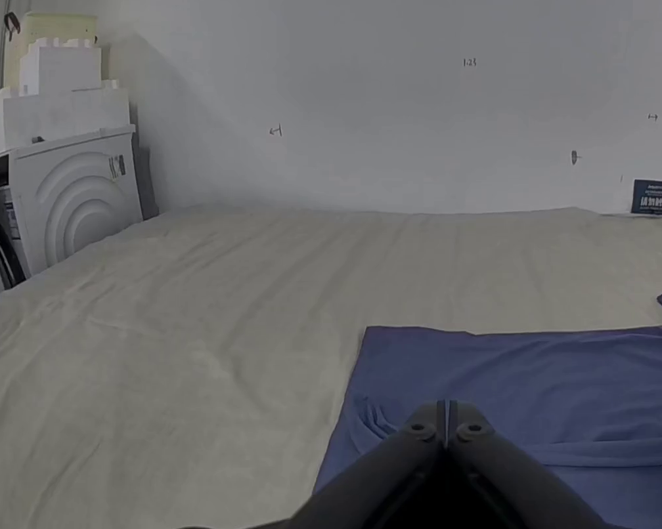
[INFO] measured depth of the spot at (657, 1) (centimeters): 62.3
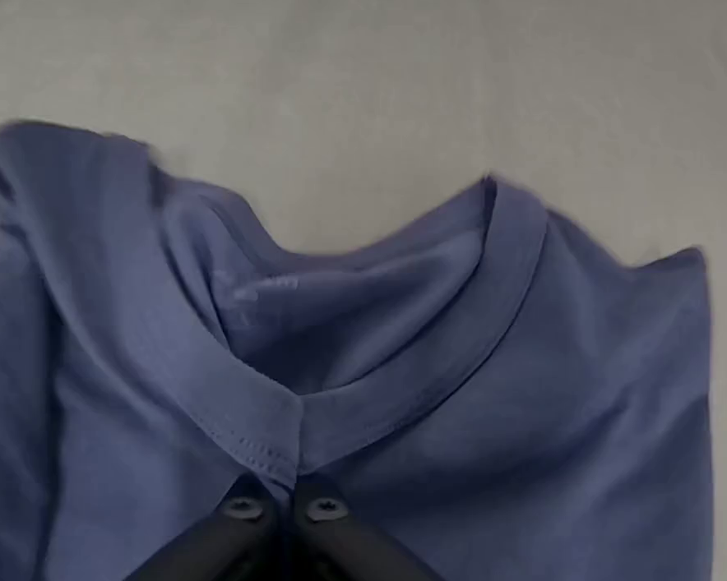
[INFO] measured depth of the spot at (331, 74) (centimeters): 19.5
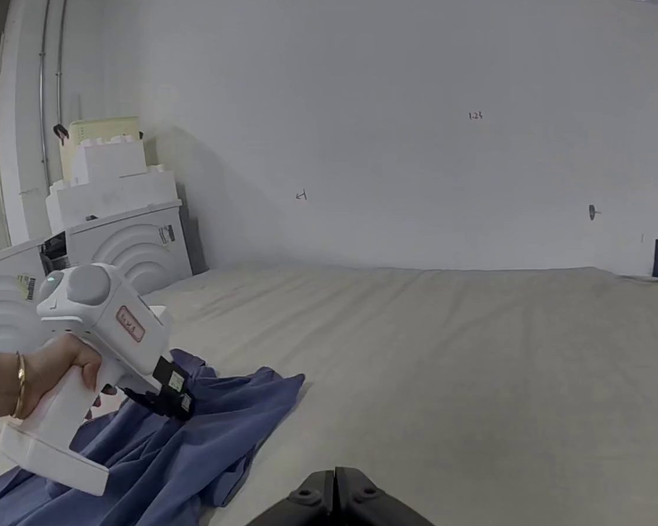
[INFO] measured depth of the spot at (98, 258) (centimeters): 107.0
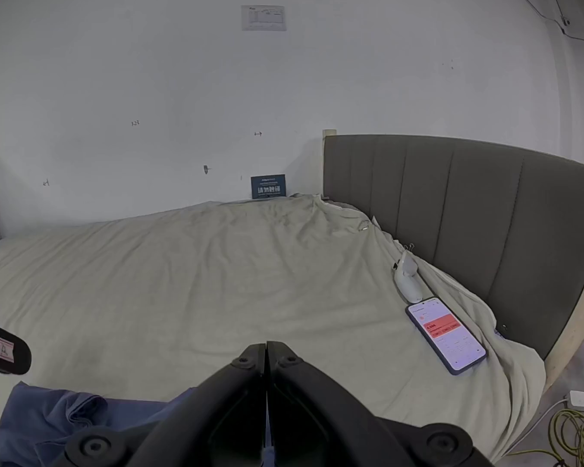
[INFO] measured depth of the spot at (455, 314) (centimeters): 36.6
